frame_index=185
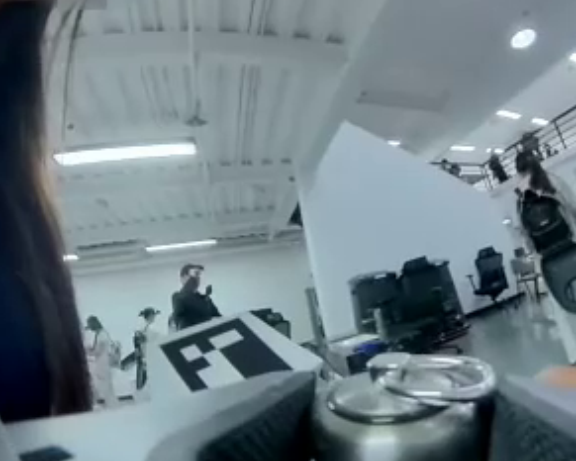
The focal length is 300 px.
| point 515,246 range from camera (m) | 3.75 |
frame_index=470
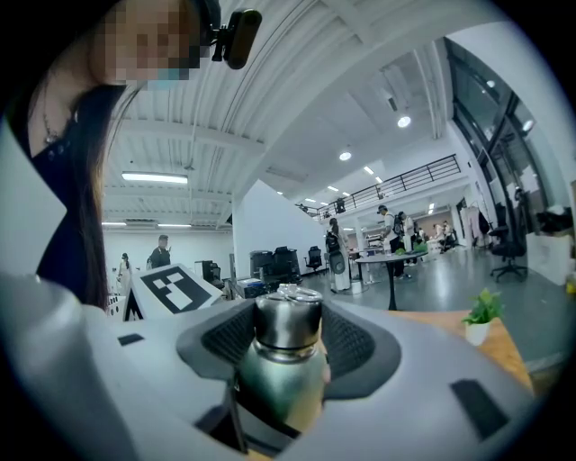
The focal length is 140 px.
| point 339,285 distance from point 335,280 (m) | 0.15 |
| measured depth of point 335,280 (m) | 2.70 |
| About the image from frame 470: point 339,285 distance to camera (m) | 2.62 |
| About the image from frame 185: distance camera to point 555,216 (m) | 1.34 |
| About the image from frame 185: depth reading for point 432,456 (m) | 0.05 |
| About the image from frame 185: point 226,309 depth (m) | 5.33 |
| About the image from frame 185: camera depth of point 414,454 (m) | 0.05 |
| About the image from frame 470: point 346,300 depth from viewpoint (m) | 2.07 |
